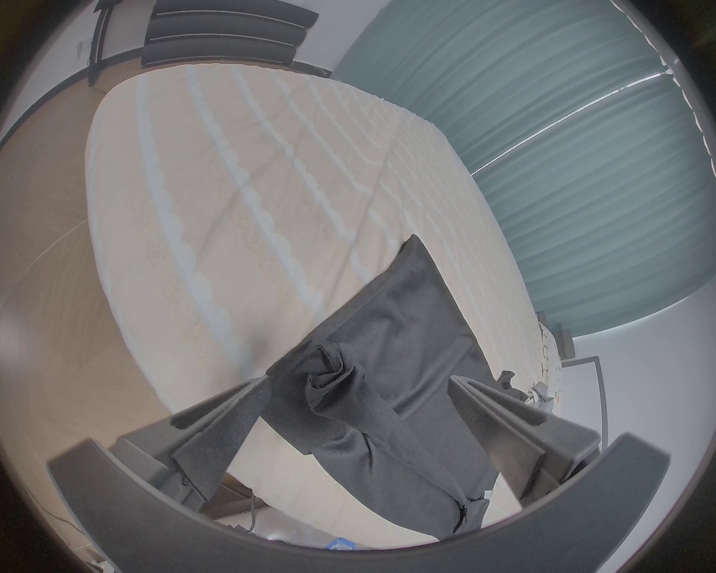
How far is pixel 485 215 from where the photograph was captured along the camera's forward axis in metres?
0.825

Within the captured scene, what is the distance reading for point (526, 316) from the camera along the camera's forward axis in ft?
2.691

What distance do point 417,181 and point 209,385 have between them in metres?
0.492

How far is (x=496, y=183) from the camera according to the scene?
1.139 meters

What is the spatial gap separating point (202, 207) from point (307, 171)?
131 mm

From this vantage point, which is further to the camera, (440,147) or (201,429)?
(440,147)

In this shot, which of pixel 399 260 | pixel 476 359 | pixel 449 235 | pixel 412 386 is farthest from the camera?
pixel 449 235

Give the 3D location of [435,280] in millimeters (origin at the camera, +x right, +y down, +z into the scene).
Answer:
(121, -9, 285)

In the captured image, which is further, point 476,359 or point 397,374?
point 476,359

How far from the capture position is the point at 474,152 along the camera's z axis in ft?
3.682

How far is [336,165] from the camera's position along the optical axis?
9.82 inches

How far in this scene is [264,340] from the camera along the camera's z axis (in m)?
0.140

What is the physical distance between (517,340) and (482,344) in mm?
405

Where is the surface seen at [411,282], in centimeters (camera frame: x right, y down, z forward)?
(7.2, -0.6, 24.9)

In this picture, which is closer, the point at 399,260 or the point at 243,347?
the point at 243,347

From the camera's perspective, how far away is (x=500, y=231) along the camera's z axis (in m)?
0.994

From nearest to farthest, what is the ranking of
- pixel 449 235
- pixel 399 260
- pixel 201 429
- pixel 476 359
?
pixel 201 429, pixel 399 260, pixel 476 359, pixel 449 235

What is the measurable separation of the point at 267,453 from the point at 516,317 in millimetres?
897

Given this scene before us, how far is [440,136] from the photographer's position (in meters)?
0.881

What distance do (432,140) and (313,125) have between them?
69.9cm

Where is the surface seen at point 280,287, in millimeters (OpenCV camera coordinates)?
(-65, 0, 159)

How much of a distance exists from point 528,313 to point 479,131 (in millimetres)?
1279

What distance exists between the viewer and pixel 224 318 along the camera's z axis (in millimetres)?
127
